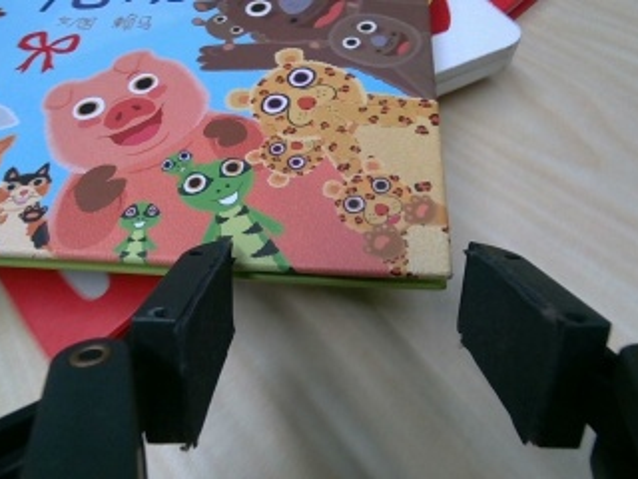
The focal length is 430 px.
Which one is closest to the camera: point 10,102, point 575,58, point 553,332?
point 553,332

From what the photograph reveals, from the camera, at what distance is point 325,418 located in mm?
117

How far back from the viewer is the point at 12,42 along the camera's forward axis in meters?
0.143

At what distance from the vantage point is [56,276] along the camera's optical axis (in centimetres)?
13.0

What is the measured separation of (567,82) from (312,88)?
114 millimetres

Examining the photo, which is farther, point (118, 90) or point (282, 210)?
point (118, 90)

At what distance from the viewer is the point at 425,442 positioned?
0.369 feet

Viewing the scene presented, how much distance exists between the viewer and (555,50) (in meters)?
0.182

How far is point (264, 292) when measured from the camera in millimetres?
136

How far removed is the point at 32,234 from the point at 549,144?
0.541 ft

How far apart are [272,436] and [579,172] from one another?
0.132 metres

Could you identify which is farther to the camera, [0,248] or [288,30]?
[288,30]

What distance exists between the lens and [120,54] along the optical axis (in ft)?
0.439

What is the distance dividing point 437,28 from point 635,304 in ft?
0.367

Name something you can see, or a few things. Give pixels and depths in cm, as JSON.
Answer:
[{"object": "book", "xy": [162, 130], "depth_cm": 11.5}]

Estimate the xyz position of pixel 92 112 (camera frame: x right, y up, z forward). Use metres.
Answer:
(-0.065, 0.036, 0.121)

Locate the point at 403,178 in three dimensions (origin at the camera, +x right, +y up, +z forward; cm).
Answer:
(2.0, 1.4, 10.1)

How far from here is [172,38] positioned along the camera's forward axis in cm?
13.6
